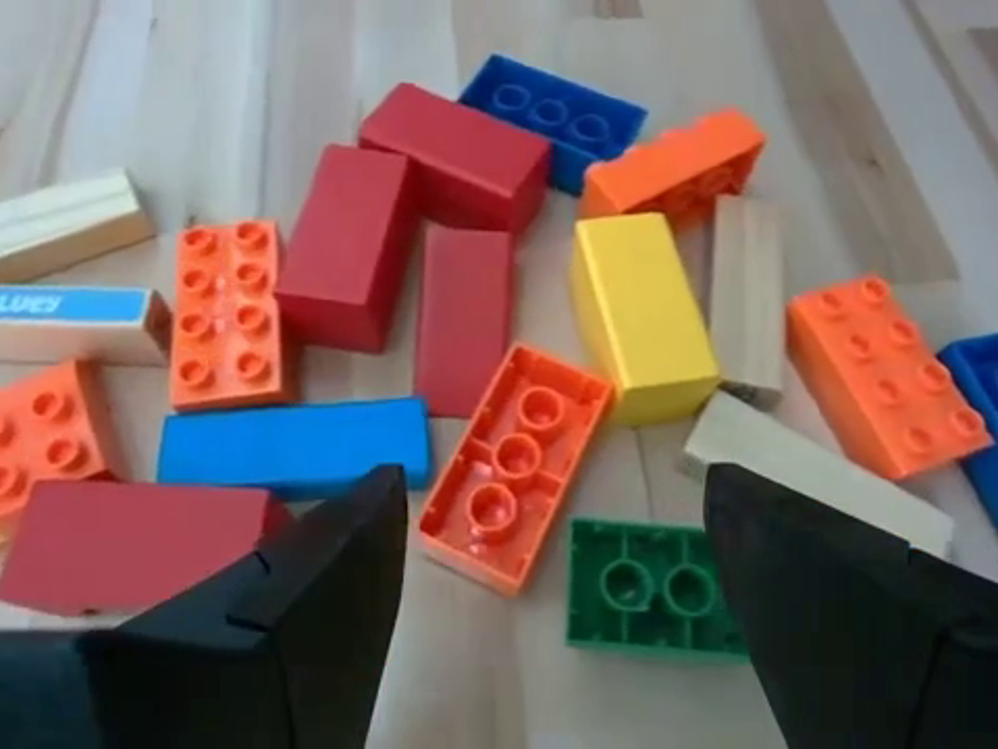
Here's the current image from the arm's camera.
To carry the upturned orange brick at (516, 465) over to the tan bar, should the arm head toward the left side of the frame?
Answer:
No.
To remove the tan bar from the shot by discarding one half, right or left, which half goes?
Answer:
Right.
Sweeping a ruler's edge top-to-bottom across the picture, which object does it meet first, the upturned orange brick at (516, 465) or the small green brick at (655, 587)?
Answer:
The upturned orange brick.
